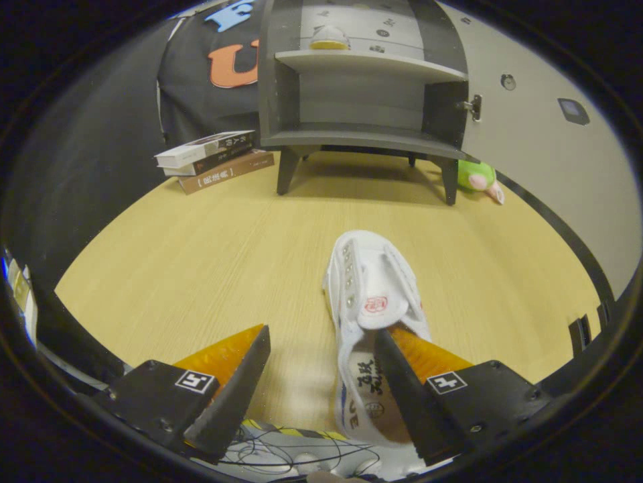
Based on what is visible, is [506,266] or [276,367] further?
[506,266]

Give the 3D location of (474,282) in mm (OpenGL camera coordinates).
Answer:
(188, -55, -218)

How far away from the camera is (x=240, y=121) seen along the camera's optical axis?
0.660m

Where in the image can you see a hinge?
(473, 106)

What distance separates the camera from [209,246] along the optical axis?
28.1 cm

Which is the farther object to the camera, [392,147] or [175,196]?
[175,196]

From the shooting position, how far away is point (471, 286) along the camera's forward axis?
212 millimetres

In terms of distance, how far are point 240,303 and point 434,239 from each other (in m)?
0.272

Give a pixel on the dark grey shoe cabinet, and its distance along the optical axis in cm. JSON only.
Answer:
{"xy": [362, 88], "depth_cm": 42.9}

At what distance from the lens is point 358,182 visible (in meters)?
0.454

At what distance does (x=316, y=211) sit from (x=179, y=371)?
31.8 cm

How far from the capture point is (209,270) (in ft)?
0.793

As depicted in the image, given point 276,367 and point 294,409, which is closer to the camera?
point 294,409

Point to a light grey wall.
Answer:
(555, 168)

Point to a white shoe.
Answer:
[368, 288]

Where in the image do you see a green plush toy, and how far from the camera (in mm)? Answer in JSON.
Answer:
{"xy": [477, 178], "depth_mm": 375}

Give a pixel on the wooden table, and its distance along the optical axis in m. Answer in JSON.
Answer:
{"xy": [187, 268], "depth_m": 0.243}

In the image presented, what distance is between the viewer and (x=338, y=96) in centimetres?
45.3

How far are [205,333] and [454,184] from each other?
463 mm

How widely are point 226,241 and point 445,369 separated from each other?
0.975 feet

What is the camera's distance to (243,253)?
0.877ft

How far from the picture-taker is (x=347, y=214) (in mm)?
345

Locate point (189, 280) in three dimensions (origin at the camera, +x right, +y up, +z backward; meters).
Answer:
(-0.158, -0.052, -0.225)
